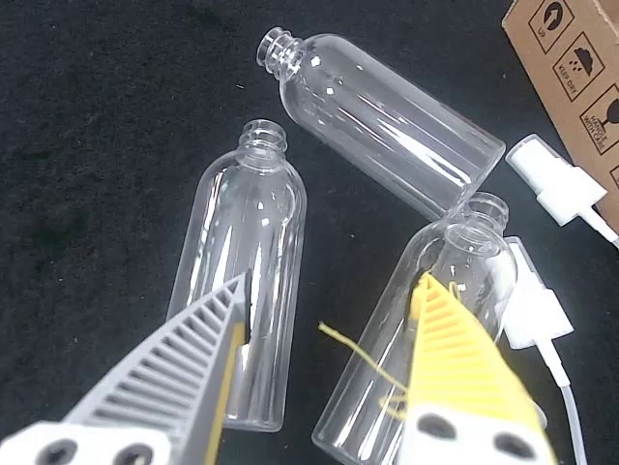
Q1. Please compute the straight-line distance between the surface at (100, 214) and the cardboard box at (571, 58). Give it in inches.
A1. It's about 9.4 in.

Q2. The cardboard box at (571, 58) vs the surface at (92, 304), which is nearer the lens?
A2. That's the surface at (92, 304).

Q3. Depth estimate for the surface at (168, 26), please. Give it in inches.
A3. I'd estimate 9.3 in.

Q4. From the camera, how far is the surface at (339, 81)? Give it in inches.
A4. Maybe 7.3 in.

